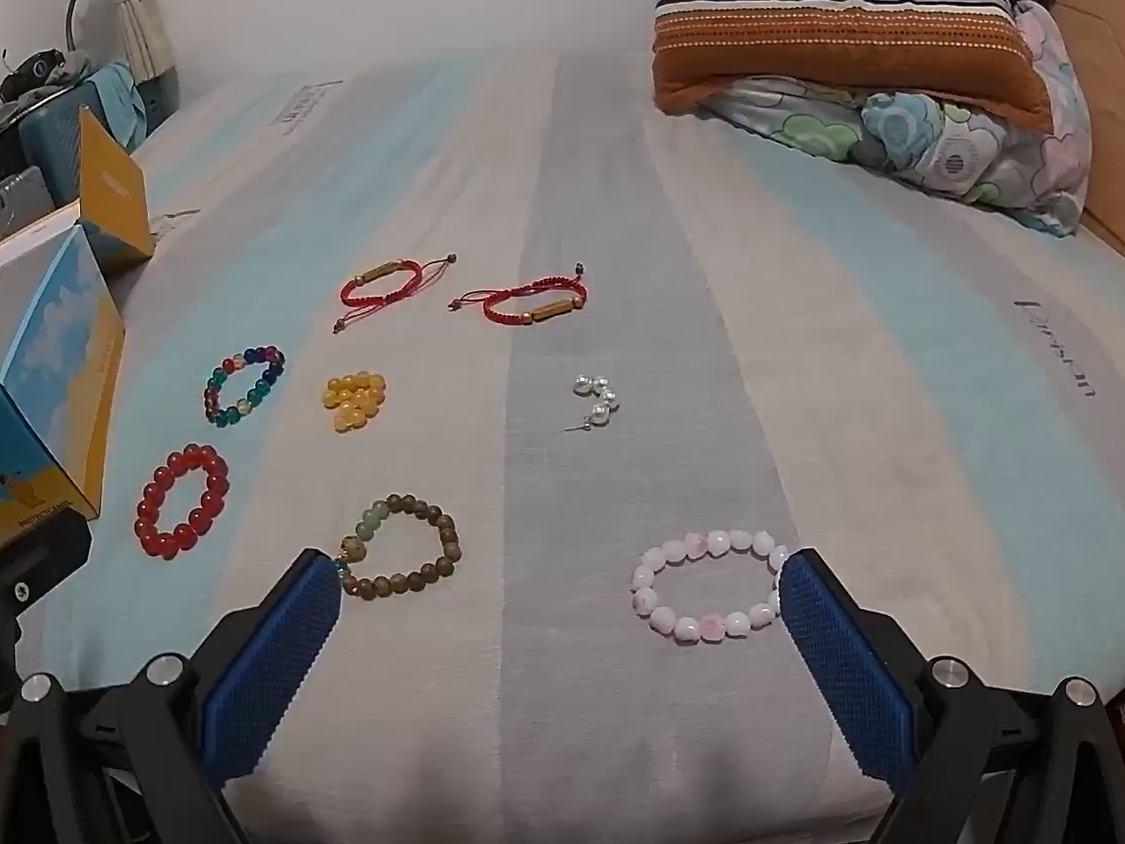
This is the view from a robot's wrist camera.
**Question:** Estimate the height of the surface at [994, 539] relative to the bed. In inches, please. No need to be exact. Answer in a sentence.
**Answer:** The surface at [994, 539] is 0 inches above the bed.

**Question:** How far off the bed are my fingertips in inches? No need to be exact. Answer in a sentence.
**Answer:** The tool tip's height over the bed is 4 inches.

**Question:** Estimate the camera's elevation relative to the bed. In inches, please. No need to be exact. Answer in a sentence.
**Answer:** The lens's height over the bed is 9 inches.

